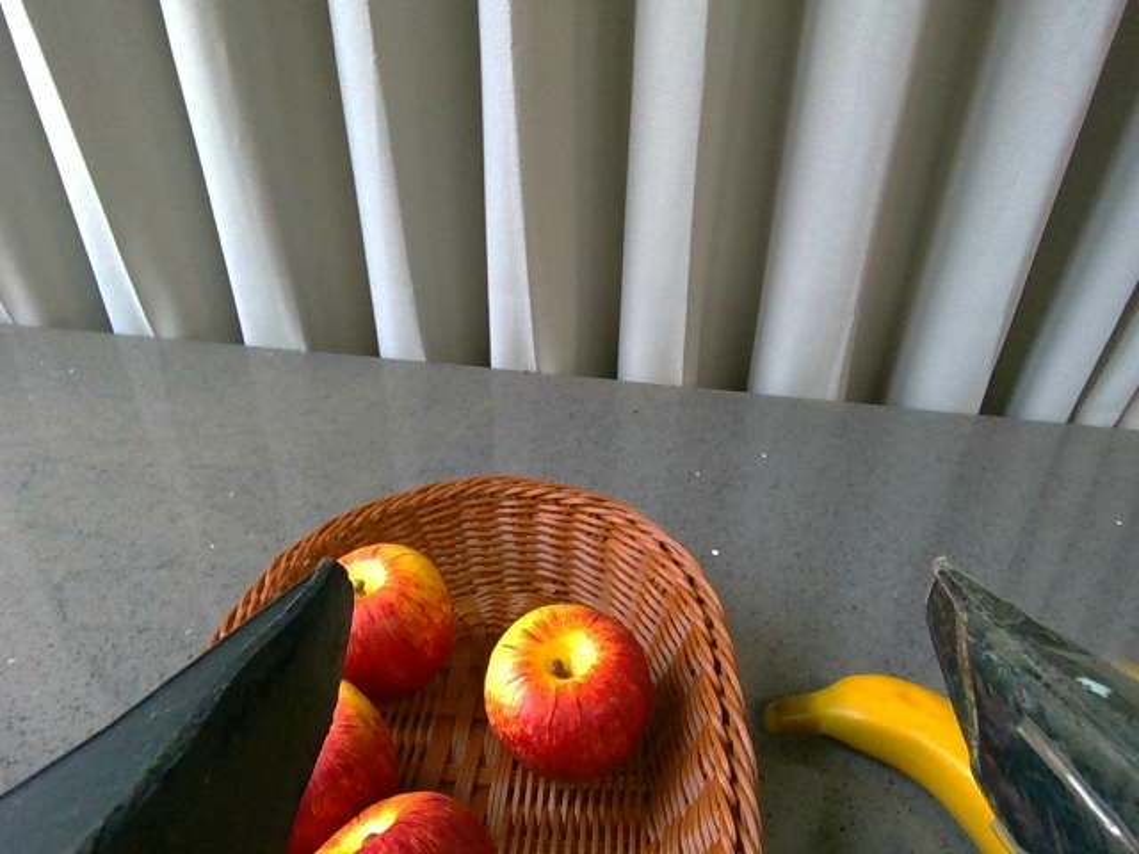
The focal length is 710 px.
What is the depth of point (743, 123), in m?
0.57
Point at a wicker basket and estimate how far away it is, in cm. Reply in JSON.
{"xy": [516, 543], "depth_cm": 42.1}
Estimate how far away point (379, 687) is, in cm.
32.4
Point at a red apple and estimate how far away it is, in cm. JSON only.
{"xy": [566, 692], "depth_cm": 28.2}
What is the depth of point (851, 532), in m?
0.50
